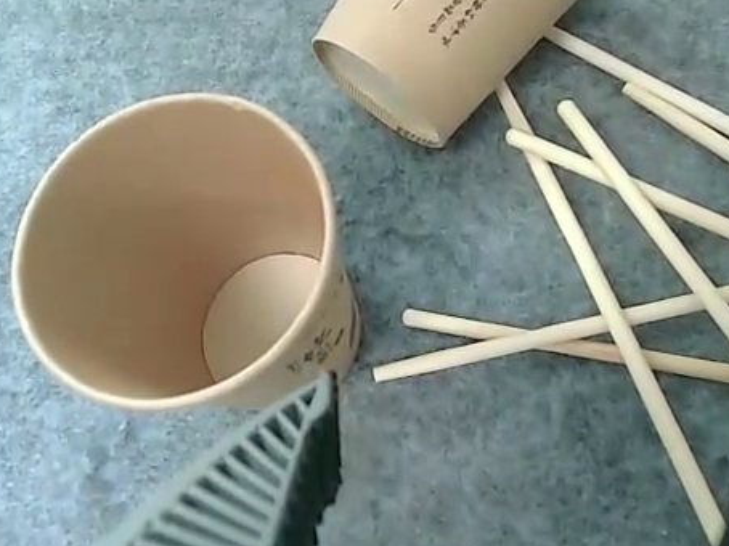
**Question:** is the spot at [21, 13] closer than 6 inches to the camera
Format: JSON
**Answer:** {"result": false}

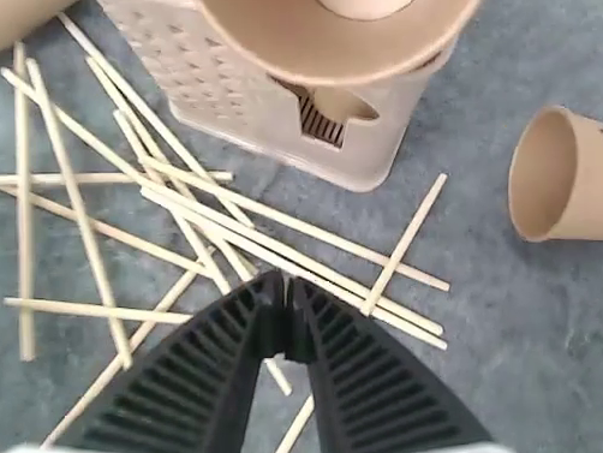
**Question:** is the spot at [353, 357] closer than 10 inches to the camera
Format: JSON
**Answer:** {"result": true}

